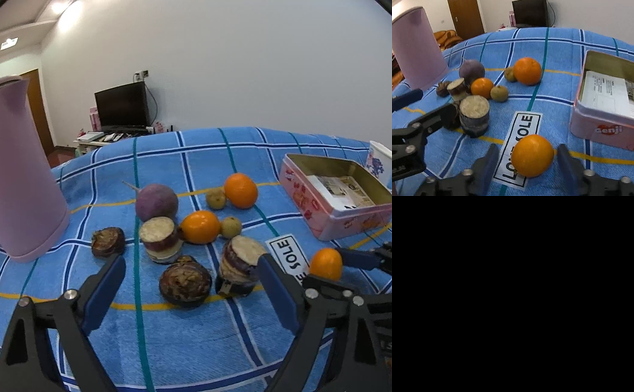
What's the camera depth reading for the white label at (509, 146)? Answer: 5.5 inches
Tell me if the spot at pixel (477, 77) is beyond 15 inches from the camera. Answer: nope
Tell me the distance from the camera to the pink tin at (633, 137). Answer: 3.5 inches
